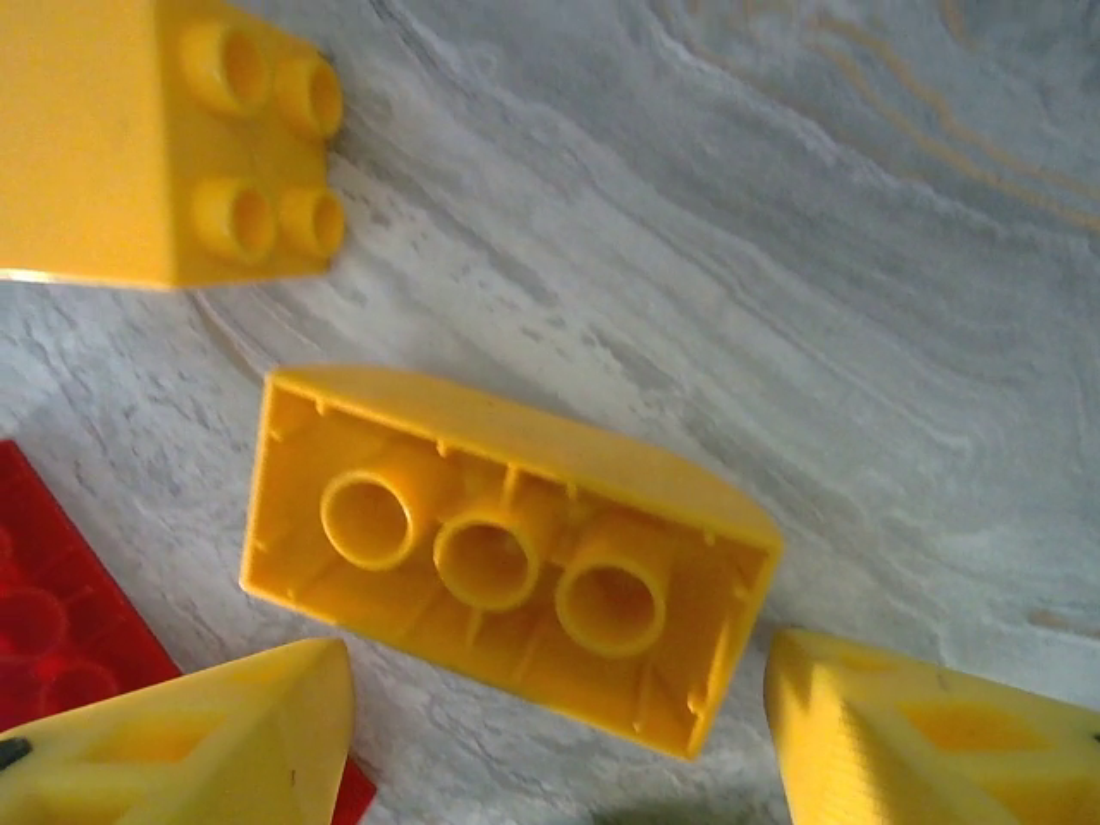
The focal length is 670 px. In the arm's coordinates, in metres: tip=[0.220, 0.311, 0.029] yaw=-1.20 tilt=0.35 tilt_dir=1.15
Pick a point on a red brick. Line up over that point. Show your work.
Red brick: pixel (52, 602)
Where the gripper would land: (559, 667)
Gap right in the picture ≈ -0.092 m
Gap up in the picture ≈ -0.001 m
Picture right, in the arm's axes = (cos(yaw), sin(yaw)) = (cos(-1.20), sin(-1.20)) = (0.362, -0.932)
Picture up, in the arm's axes = (-sin(yaw), cos(yaw)) = (0.932, 0.362)
Move = gap right × picture right + gap up × picture up = -0.092 × (0.362, -0.932) + (-0.001) × (0.932, 0.362) = (-0.034, 0.085) m
Goal = tip + move = (0.220, 0.311) + (-0.034, 0.085) = (0.186, 0.396) m
Distance to move = √((-0.034)² + 0.085²) = 0.092 m
Lined up before moving (within 0.02 m)? 0.092 ≥ 0.02, so no
